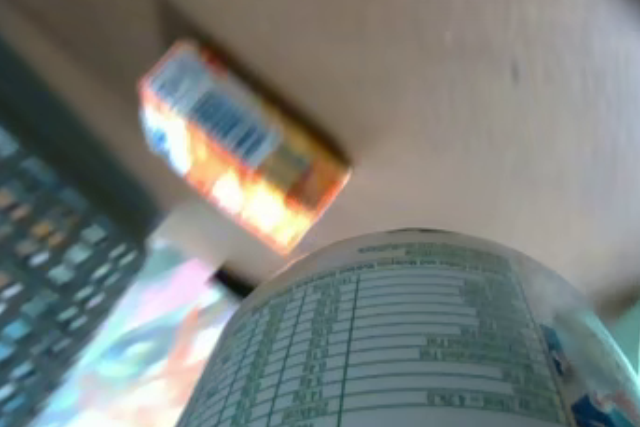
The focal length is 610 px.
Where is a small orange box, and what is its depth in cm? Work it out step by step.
Pixel: (247, 155)
Edge pixels: (146, 77), (320, 214)
Size in pixels = sqrt((320 - 146)^2 + (214 - 77)^2) = 221 px
True size: about 7.3 cm
Depth = focal length * true size / size in pixels = 610 * 7.3 / 221 = 20.1 cm
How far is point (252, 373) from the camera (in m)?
0.071
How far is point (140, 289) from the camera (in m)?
1.014
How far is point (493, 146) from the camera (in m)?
0.153
